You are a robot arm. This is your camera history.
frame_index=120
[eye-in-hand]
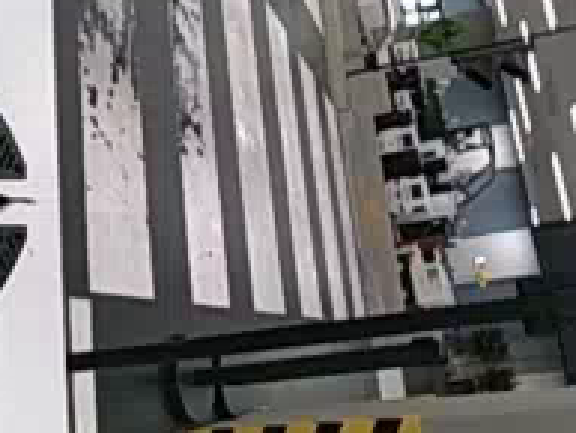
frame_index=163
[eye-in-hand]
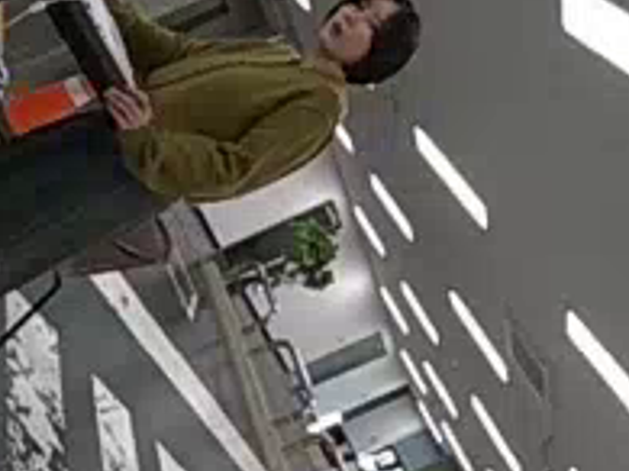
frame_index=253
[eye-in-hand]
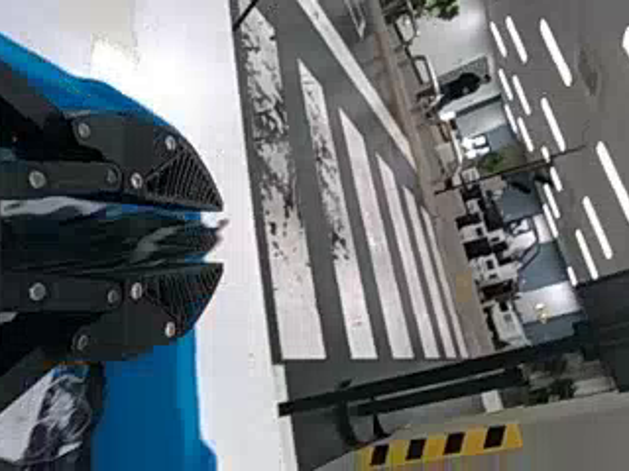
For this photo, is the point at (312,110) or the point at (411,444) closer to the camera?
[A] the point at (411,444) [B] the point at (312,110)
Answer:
A
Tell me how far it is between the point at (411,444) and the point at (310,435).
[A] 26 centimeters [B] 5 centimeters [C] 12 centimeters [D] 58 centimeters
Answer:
D
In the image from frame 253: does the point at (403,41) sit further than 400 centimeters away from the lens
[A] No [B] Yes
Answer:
B
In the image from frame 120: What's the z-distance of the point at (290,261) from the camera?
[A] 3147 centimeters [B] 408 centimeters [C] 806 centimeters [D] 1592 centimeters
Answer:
B
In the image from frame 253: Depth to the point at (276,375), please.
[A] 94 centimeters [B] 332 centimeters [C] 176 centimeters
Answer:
C
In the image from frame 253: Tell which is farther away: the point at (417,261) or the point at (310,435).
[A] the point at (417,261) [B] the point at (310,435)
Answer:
A
